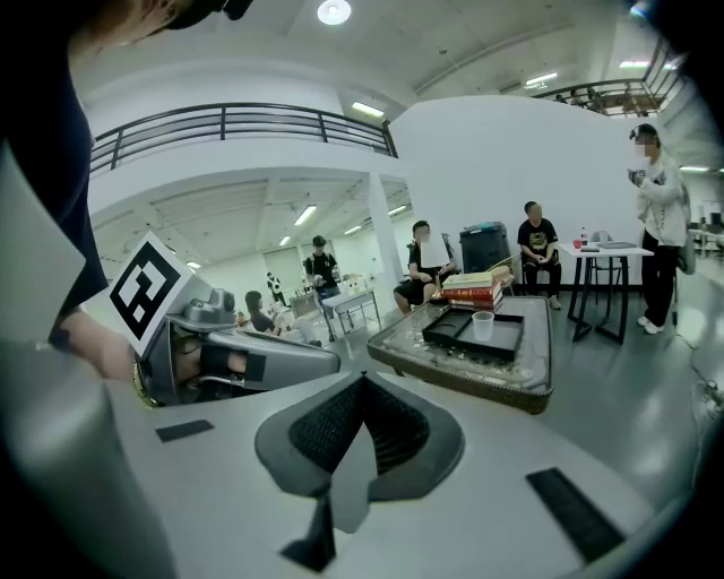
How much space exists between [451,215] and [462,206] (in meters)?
0.225

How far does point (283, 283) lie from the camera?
5.353 meters

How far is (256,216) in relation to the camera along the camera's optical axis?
10.710 feet

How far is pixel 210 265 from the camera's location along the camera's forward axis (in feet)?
14.215

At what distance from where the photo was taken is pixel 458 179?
7.267 ft

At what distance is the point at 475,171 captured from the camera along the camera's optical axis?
6.451ft

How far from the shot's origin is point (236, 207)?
8.606ft

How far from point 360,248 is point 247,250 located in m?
3.679

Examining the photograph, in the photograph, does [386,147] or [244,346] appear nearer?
[244,346]

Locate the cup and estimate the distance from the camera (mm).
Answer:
(484, 327), 448 mm

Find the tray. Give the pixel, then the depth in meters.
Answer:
(453, 331), 0.538 meters

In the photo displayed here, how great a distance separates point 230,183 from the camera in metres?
1.934

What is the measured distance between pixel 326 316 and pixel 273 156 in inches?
92.73

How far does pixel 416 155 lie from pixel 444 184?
82.6cm

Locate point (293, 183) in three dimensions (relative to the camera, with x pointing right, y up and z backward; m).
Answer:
(-1.200, 1.838, -2.597)

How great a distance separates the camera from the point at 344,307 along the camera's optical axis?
2.377m

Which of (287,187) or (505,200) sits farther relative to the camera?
(287,187)

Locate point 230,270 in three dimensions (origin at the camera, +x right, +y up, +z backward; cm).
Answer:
(-422.1, 57.9, -466.7)
